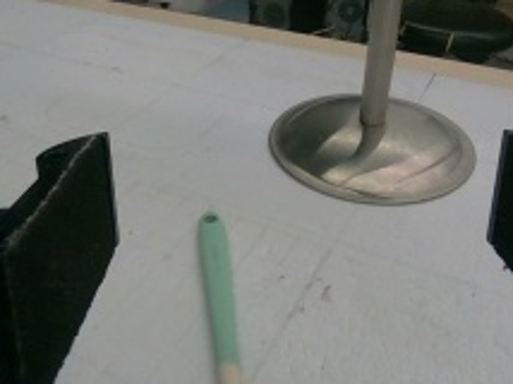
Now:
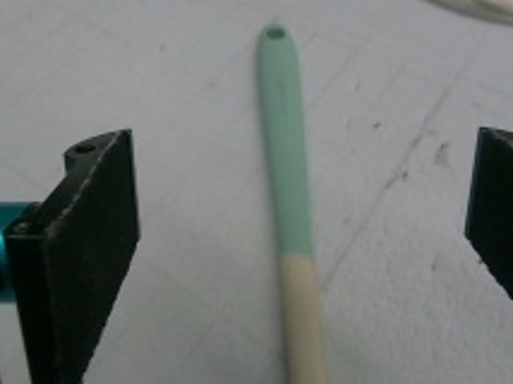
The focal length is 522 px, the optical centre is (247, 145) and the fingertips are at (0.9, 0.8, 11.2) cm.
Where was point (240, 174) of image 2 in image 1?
[189, 315]
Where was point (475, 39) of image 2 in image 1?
[347, 215]
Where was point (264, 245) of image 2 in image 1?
[206, 361]
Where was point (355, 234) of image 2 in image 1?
[269, 350]
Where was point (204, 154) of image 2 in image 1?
[163, 304]
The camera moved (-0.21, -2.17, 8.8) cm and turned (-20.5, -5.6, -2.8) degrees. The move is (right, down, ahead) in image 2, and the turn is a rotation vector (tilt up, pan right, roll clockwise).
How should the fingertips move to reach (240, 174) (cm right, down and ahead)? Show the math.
Match in image 1: (189, 315)
Lens distortion: small
Corrected for the turn = (189, 315) rotated by (20.5, 5.6, 2.8) degrees = (239, 120)
Parallax in y = 120 - 174 = -54 px
Pixels from centre = 120 - 145 = -25 px
Depth = (focal length · move down - pixels from centre · move ahead) / parallax = (522 · (-2.17) - (-25) · 8.8) / (-54) = (-1132.74 - (-220)) / (-54) = -912.74 / (-54) = 16.9 cm
Right of the camera = (x - centre x) · depth / focal length = (240 - 247) · 16.9 / 522 = -0.2 cm
Down from the camera = (y - centre y) · depth / focal length = (174 - 145) · 16.9 / 522 = 0.9 cm
Offset = (right, down, depth) - fingertips = (-0.2, 0.9, 16.9) - (0.9, 0.8, 11.2) = (-1.1, 0.1, 5.7) cm
Would the fingertips close on that exact spot? no
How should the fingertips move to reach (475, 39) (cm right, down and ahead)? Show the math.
Match in image 1: (347, 215)
Lens distortion: small
Corrected for the turn = (347, 215) rotated by (20.5, 5.6, 2.8) degrees = (405, 32)
Parallax in x = 405 - 475 = -70 px
Pixels from centre = 405 - 247 = 158 px
Depth = (focal length · move right - pixels from centre · move ahead) / parallax = (522 · (-0.21) - 158 · 8.8) / (-70) = (-109.62 - 1390.4) / (-70) = -1500.02 / (-70) = 21.4 cm
Right of the camera = (x - centre x) · depth / focal length = (475 - 247) · 21.4 / 522 = 9.3 cm
Down from the camera = (y - centre y) · depth / focal length = (39 - 145) · 21.4 / 522 = -4.3 cm
Offset = (right, down, depth) - fingertips = (9.3, -4.3, 21.4) - (0.9, 0.8, 11.2) = (8.4, -5.1, 10.2) cm
Would the fingertips close on that exact spot? no
